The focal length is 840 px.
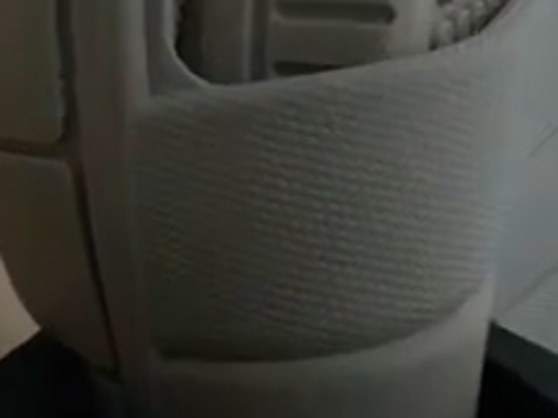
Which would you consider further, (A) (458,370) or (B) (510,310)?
(B) (510,310)

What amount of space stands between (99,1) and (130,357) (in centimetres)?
3.3

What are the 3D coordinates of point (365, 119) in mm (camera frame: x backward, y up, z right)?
(-70, 7, 7)

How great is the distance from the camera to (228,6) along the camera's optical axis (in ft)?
0.235

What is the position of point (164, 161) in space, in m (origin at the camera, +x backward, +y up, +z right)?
(-0.072, 0.004, -0.010)

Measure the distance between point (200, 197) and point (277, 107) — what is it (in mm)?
10

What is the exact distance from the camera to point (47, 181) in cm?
7.6

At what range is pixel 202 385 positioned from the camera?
0.078 meters

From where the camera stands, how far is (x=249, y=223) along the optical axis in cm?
7.2

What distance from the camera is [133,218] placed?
7.4cm

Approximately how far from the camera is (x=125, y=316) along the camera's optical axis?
0.256 ft

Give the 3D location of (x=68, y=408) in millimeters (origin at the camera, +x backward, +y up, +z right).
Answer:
(-83, -20, -21)

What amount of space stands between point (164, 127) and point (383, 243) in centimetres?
2.1

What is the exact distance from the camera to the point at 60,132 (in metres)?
0.074

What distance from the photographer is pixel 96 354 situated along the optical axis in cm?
8.2

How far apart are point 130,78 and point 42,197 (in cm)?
1.6

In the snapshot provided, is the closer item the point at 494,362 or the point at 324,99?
the point at 324,99

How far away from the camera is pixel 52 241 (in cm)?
7.9

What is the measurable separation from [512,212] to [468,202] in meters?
0.027
